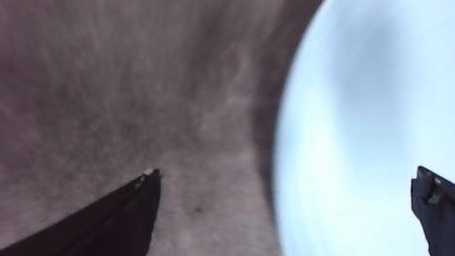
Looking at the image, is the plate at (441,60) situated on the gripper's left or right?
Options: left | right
right
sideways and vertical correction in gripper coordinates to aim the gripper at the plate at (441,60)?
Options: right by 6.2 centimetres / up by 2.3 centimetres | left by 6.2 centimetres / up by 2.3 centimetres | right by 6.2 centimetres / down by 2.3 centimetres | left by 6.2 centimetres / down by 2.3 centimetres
right by 6.2 centimetres / up by 2.3 centimetres
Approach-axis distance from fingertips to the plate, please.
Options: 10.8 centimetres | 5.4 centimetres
5.4 centimetres
